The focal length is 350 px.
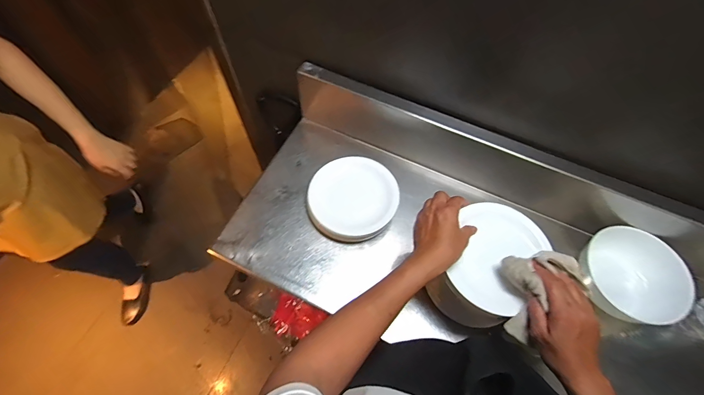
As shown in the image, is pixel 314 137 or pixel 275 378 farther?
pixel 314 137

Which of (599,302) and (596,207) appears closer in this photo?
(599,302)

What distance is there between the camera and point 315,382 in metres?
0.42

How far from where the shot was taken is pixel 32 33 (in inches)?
59.32

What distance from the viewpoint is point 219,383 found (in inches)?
56.71

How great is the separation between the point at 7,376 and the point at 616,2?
2160 millimetres

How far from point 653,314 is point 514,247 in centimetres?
34.5

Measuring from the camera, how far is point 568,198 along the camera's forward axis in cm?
78.3

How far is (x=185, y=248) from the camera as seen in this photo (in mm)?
1805

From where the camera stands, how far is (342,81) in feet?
2.50

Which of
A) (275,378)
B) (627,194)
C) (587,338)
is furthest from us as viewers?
(627,194)

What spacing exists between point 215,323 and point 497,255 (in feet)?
4.51

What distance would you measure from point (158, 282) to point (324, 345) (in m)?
1.56

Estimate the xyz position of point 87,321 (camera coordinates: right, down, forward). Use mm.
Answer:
(-1181, 553, 1546)

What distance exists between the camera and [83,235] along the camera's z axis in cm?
101.5

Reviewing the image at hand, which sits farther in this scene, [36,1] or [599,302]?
[36,1]

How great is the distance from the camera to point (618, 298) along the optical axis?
70.2cm

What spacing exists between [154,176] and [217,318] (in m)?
0.77

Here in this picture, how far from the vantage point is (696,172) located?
1.959 ft

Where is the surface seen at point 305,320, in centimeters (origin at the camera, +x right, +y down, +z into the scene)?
(-14.0, 37.1, 104.0)

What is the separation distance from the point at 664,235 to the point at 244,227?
2.802ft

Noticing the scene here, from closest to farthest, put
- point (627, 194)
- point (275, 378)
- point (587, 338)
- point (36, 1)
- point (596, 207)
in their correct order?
point (275, 378), point (587, 338), point (627, 194), point (596, 207), point (36, 1)

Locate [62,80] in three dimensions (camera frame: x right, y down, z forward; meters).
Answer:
(-1.392, -0.565, 1.661)
